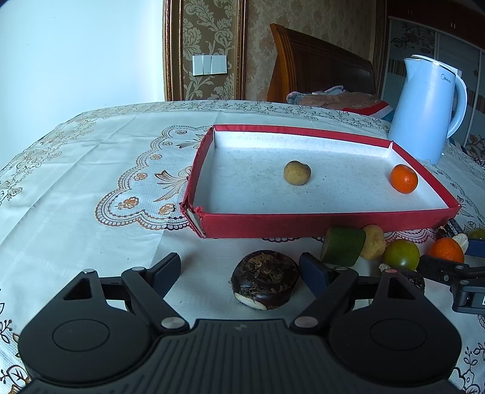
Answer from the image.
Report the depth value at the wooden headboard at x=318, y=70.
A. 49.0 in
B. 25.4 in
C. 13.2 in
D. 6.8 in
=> A. 49.0 in
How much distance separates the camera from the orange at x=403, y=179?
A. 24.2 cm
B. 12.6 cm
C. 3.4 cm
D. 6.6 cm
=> A. 24.2 cm
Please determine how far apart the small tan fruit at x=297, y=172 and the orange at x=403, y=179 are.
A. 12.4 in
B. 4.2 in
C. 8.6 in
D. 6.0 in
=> D. 6.0 in
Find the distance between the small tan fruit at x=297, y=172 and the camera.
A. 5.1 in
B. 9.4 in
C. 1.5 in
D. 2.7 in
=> B. 9.4 in
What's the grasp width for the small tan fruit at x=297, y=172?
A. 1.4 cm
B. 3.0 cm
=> B. 3.0 cm
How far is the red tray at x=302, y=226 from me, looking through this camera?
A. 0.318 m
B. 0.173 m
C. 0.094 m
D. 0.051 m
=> B. 0.173 m
